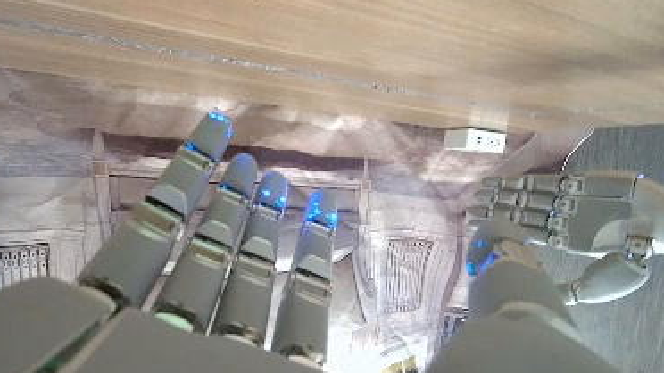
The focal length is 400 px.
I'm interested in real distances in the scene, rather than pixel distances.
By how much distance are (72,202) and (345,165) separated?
1.864ft

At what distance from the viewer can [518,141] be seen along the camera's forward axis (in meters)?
1.25

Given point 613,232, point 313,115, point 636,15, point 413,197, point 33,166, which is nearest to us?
point 636,15

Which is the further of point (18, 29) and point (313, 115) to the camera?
point (313, 115)

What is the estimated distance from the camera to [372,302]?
982 millimetres

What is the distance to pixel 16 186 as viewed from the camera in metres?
0.59

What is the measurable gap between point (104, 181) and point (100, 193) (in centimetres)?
2.2

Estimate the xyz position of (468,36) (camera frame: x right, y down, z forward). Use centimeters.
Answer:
(12.0, -12.3, 40.8)

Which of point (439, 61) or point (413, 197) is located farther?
point (413, 197)

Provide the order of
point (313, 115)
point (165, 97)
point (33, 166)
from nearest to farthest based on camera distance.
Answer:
point (33, 166) < point (165, 97) < point (313, 115)

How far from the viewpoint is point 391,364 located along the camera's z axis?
1038 mm

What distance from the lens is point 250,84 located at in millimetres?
646

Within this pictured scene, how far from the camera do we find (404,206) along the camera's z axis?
1059mm

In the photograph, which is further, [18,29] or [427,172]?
[427,172]

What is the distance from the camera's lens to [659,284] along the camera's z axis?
1.86 metres

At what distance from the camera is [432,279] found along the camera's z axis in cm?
113.3

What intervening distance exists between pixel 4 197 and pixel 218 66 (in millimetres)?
411

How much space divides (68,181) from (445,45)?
596 mm

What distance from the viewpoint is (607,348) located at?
6.494ft

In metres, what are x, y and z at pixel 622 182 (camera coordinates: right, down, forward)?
(0.315, 0.001, 0.502)

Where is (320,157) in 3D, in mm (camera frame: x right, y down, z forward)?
(-31, -54, 895)

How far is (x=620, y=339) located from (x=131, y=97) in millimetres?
2214

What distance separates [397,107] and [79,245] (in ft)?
2.08
